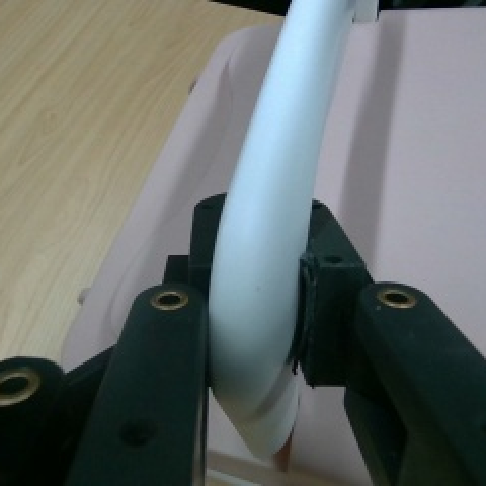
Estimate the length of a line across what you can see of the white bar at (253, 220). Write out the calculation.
Actual size ≈ 1.7 cm
Edge pixels: (223, 216), (305, 227)
Size in pixels = √((305 − 223)² + (227 − 216)²) = 83 px
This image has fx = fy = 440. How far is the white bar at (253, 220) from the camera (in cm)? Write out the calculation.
Distance = focal length × actual size ÷ size in pixels = 440 × 1.7 ÷ 83 = 9.0 cm
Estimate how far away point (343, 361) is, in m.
0.089
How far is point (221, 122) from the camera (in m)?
0.224
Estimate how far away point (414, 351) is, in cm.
6.5
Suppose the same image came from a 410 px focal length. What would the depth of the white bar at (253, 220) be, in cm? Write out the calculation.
Distance = focal length × actual size ÷ size in pixels = 410 × 1.7 ÷ 83 = 8.4 cm
